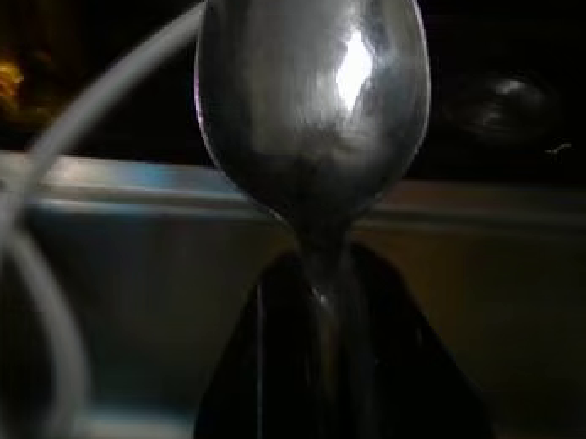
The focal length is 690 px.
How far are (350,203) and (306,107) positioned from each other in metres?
0.016

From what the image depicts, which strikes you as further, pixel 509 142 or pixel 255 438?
pixel 509 142

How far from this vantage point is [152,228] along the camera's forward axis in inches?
13.79

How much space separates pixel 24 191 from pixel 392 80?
0.213 m

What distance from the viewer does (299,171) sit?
0.106 meters

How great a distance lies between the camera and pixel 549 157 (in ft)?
1.325

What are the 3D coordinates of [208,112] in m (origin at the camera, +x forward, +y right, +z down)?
(0.116, -0.014, -0.018)

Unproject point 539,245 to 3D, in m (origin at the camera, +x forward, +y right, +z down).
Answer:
(0.362, 0.128, 0.013)

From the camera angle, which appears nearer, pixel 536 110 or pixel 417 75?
pixel 417 75

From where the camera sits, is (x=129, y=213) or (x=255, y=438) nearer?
(x=255, y=438)

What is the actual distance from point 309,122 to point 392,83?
0.015 m

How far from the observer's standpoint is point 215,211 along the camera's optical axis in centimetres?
35.0

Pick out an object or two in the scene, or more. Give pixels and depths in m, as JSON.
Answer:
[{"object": "spoon", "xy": [311, 44], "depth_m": 0.106}]

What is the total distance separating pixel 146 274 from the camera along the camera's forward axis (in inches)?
14.45

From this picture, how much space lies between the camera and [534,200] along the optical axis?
363 millimetres

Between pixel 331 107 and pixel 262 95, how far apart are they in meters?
0.012

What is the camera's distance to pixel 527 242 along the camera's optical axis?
36.0 centimetres

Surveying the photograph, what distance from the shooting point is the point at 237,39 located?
112 millimetres
